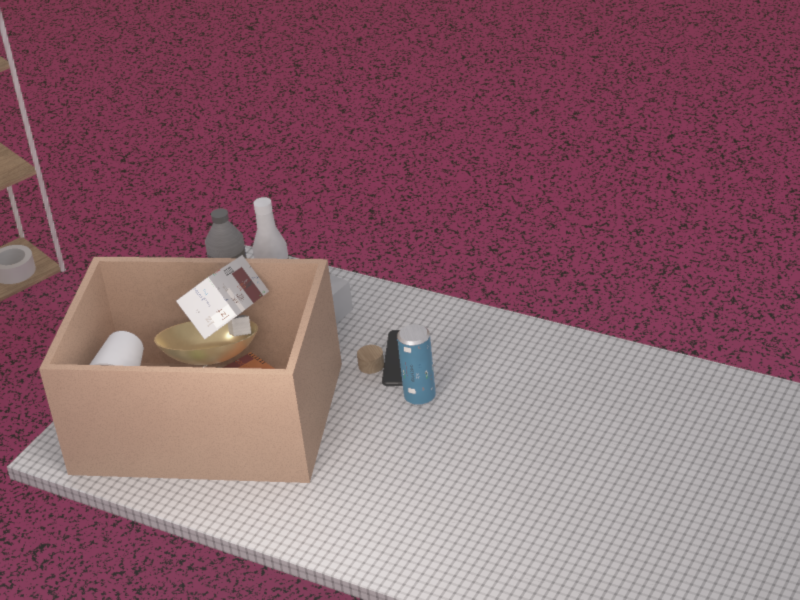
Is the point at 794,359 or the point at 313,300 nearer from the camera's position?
the point at 313,300

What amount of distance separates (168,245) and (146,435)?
6.354 ft

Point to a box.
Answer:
(222, 296)

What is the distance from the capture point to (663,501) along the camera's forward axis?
2633 mm

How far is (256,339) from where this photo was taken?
9.685 ft

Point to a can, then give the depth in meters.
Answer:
[416, 364], 2.811 meters

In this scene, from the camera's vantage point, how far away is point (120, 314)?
116.61 inches

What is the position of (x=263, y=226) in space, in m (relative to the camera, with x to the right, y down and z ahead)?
(-0.235, -0.127, 2.992)

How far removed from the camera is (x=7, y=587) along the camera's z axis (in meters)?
3.632

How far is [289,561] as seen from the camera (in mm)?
2602

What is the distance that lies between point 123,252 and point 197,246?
0.198 metres

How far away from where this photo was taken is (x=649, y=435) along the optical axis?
2.757m

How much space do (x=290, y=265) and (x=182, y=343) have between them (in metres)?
0.223

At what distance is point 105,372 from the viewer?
8.722ft

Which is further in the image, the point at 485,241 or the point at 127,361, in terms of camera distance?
the point at 485,241

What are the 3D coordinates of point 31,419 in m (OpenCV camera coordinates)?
(-0.866, 0.281, 4.075)

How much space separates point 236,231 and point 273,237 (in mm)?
98

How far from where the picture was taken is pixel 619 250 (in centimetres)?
441.6

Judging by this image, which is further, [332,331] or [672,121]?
[672,121]
